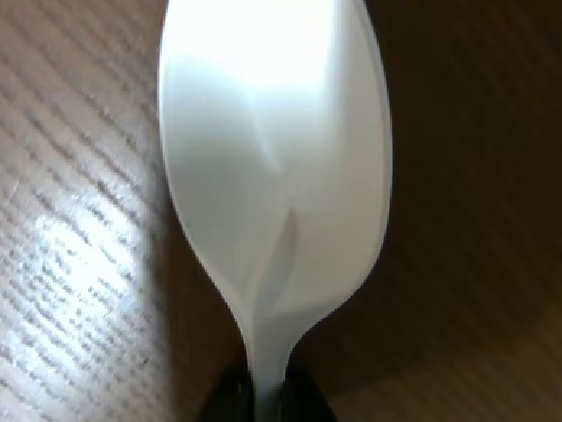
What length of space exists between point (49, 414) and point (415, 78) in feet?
0.320

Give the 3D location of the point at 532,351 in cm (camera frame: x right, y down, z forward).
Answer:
(5.1, 2.9, 9.6)

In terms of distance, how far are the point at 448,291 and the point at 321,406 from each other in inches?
1.38

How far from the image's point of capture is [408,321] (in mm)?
93

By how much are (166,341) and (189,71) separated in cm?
5.2

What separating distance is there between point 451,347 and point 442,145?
0.041 metres

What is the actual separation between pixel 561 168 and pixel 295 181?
4.8 cm

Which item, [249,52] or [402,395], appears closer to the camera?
[249,52]

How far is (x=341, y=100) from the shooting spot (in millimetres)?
77

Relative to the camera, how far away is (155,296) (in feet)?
0.291

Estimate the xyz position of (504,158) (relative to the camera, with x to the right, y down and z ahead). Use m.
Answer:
(0.039, -0.009, 0.084)

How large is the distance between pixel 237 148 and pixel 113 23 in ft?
0.091

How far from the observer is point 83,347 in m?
0.091

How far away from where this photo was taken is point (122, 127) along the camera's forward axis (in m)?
0.079

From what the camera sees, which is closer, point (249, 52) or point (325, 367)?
point (249, 52)

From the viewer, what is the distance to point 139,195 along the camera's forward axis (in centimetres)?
8.2

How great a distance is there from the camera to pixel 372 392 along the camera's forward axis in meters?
0.097

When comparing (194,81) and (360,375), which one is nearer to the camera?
(194,81)

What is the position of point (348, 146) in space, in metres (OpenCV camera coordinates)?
(0.011, -0.011, 0.080)

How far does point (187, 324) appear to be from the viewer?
0.297 ft

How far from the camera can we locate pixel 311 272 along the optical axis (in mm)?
87
